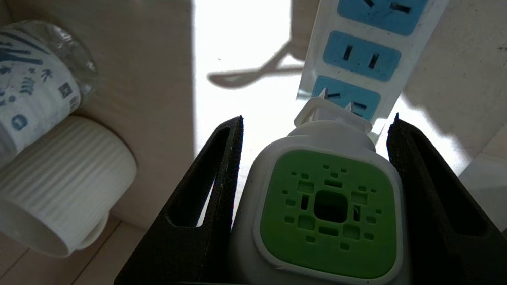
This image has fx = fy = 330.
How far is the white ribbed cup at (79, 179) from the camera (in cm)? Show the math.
Actual size ≈ 12.8 cm
Endpoints: (7, 235), (125, 145)
Size in the image = sqrt((125 - 7)^2 + (235 - 145)^2) = 148 px
Depth = focal length * actual size / size in the image = 330 * 12.8 / 148 = 28.5 cm
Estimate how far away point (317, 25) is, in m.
0.156
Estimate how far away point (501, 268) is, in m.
0.066
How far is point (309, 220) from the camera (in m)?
0.081
